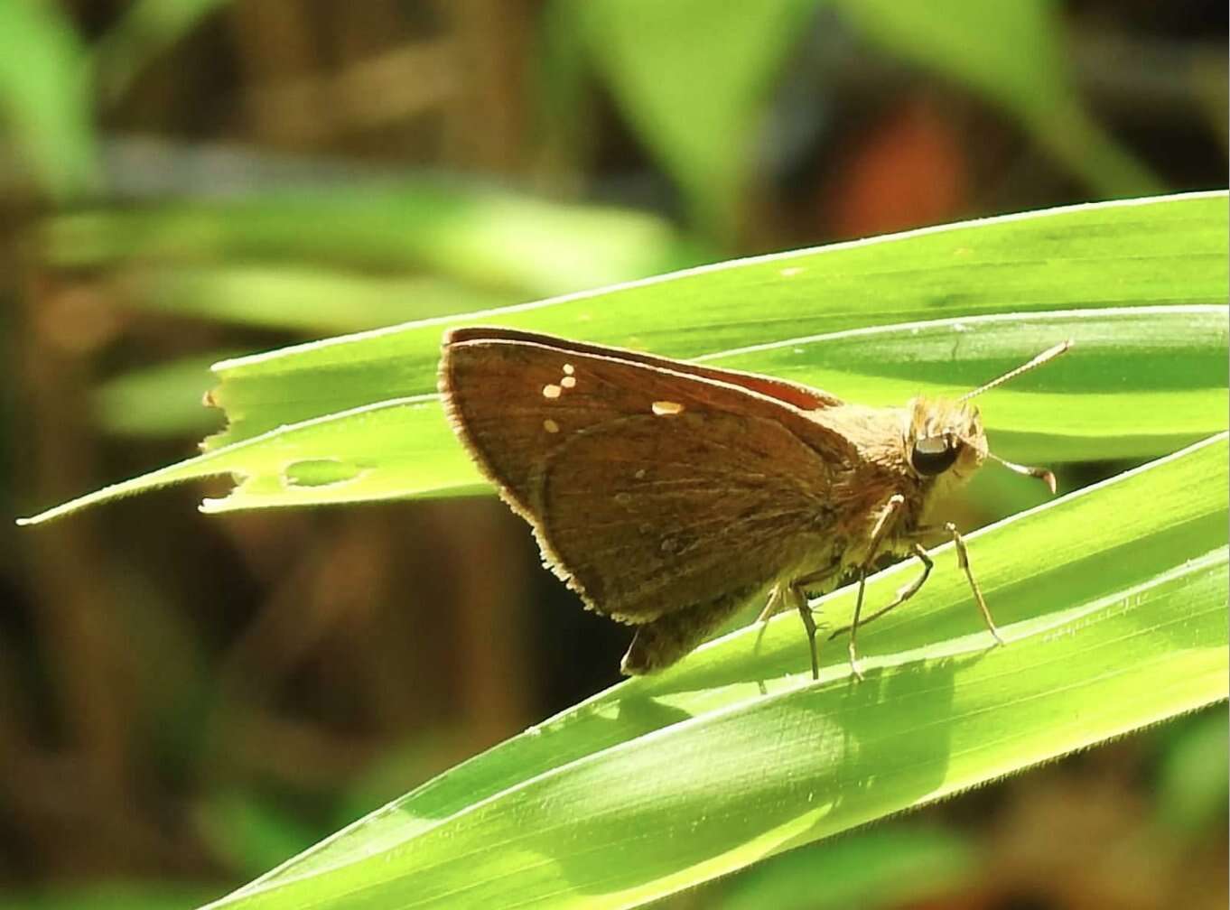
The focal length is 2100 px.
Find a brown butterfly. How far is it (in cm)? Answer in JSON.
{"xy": [705, 479], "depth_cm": 6.7}
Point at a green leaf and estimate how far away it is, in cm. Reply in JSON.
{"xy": [383, 234], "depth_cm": 11.0}
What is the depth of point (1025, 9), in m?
0.087
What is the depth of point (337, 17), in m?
0.136
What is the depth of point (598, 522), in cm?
6.8
